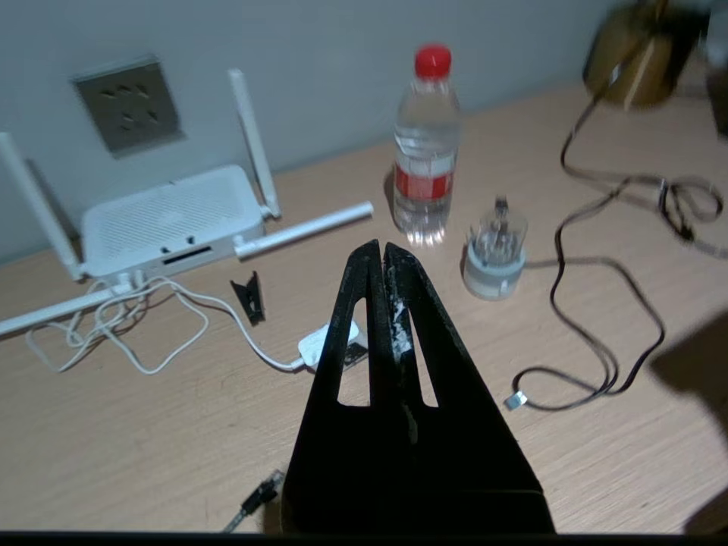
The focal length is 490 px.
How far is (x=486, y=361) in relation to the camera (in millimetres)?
476

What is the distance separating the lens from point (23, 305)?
1.774ft

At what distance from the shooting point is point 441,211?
1.828ft

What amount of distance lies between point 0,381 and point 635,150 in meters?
0.781

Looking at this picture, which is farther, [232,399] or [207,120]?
[207,120]

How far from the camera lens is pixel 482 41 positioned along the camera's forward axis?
638 mm

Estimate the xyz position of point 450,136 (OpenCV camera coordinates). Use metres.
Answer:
(0.082, -0.132, 0.490)

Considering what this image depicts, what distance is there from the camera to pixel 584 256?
55.2 cm

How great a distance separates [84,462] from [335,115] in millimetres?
467

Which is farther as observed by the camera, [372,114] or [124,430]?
[372,114]

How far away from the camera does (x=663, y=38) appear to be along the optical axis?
66.1 centimetres

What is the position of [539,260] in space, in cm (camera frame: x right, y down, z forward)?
(18.7, -1.3, 55.2)

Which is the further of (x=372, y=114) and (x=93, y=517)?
(x=372, y=114)

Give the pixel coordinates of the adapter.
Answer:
(314, 347)

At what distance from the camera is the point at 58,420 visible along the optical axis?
17.80 inches

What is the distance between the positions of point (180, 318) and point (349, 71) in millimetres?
344

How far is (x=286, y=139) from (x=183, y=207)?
0.153 m

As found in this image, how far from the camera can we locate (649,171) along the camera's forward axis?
0.639m
